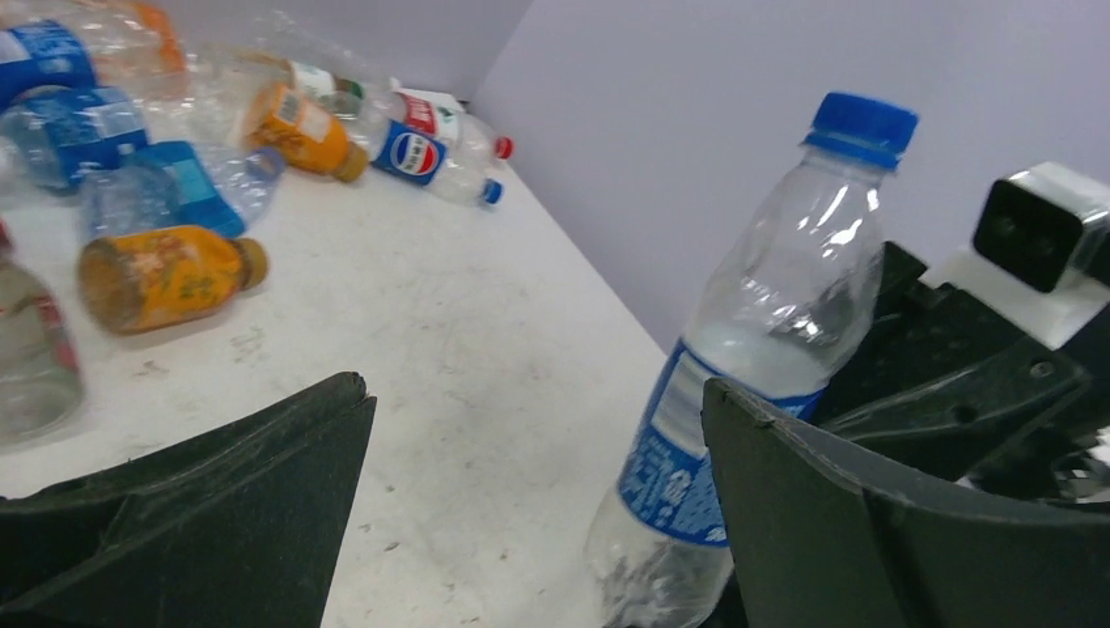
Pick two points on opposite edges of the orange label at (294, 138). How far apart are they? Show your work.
Real size ≈ 5.8 cm
Endpoints: (285, 157), (312, 104)
Size in the image = √((312 - 285)² + (157 - 104)²) = 59 px
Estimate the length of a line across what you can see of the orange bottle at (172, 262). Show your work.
Real size ≈ 6.5 cm
Endpoints: (167, 229), (181, 322)
Size in the image = √((181 - 167)² + (322 - 229)²) = 94 px
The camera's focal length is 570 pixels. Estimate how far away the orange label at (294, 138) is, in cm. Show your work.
Depth = focal length · real size / size in the image = 570 · 5.8 / 59 = 56.0 cm
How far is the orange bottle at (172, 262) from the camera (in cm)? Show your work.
Depth = focal length · real size / size in the image = 570 · 6.5 / 94 = 39.4 cm
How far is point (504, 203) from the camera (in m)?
0.806
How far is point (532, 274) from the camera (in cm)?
74.0
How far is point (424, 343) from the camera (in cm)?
55.4
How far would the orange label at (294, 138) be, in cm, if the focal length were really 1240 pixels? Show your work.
Depth = focal length · real size / size in the image = 1240 · 5.8 / 59 = 121.9 cm
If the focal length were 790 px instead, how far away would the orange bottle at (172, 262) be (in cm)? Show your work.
Depth = focal length · real size / size in the image = 790 · 6.5 / 94 = 54.6 cm
